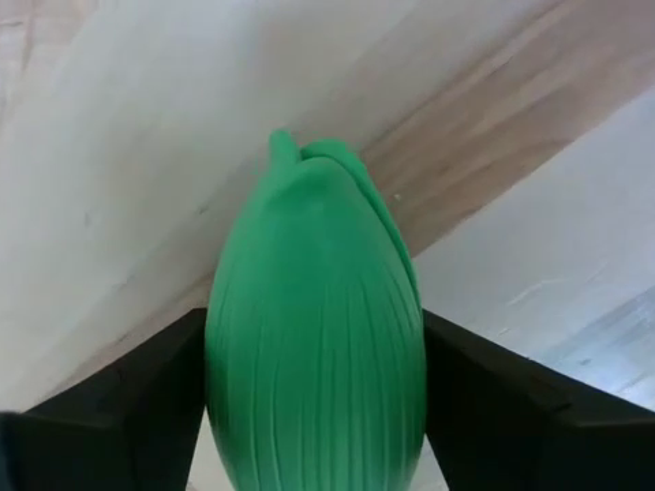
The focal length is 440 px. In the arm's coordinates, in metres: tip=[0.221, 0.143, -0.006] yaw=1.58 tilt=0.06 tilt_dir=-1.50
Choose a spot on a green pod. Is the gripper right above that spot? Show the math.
Green pod: at (317, 347)
Where the gripper would land: (303, 327)
Gap right in the image ≈ 0.001 m
Gap up in the image ≈ 0.015 m, ignoring height (the point only appears below the landing spot because of the viewpoint)
Image right, in the arm's axes = (cos(yaw), sin(yaw)) = (cos(1.58), sin(1.58)) = (-0.009, 1.000)
Image up, in the arm's axes = (-sin(yaw), cos(yaw)) = (-1.000, -0.009)
Move = gap right * image right + gap up * image up = 0.001 * (-0.009, 1.000) + 0.015 * (-1.000, -0.009) = (-0.015, 0.001) m
Goal = tip + move = (0.221, 0.143) + (-0.015, 0.001) = (0.206, 0.144) m
Length of the move = sqrt((-0.015)^2 + 0.001^2) = 0.015 m
Lined up (within 0.02 m)? 0.015 < 0.02, so yes
